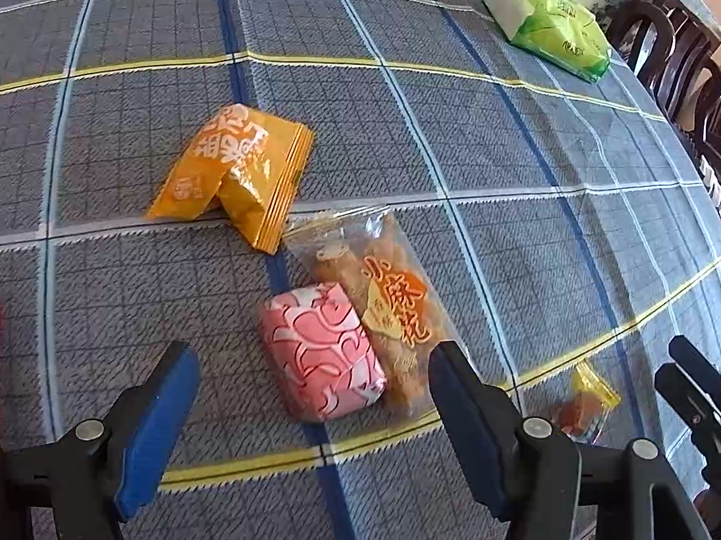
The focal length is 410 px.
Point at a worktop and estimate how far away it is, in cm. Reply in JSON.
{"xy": [451, 125], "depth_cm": 25.2}
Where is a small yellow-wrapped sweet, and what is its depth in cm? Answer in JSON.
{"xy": [586, 401], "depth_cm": 16.3}
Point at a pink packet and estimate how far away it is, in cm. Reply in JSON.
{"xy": [322, 352], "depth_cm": 14.1}
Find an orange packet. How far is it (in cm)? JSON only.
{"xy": [237, 177], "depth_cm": 15.6}
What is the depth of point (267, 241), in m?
0.176
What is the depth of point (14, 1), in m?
0.219
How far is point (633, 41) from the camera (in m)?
0.790
